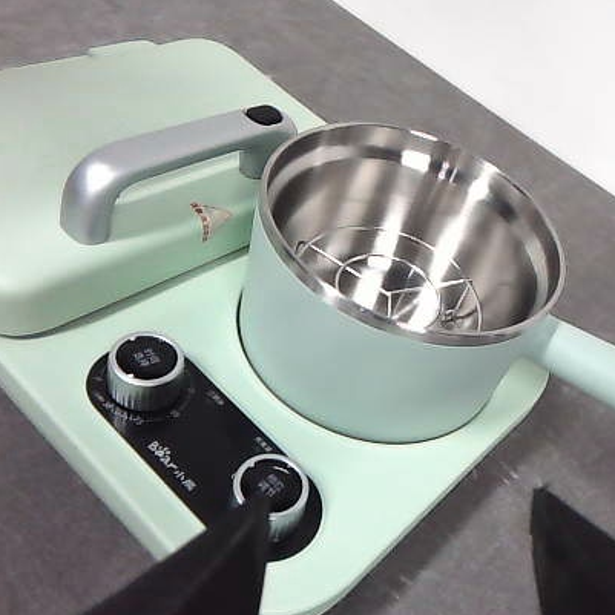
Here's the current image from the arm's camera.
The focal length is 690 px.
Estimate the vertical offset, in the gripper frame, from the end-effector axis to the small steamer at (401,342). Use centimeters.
down: 3.2 centimeters
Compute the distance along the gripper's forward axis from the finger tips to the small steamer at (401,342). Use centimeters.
approximately 17.2 centimeters
